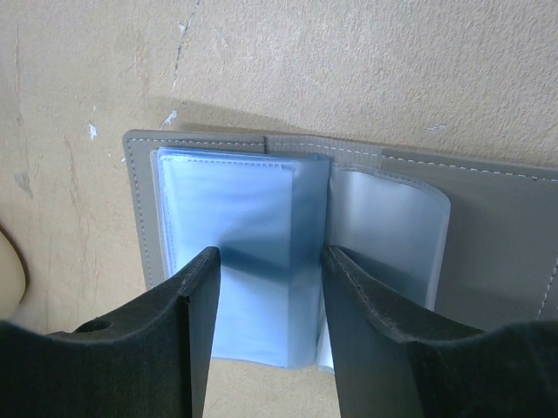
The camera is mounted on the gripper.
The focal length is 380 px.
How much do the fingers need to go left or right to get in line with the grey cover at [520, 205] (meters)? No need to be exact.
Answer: 0.08 meters to the right
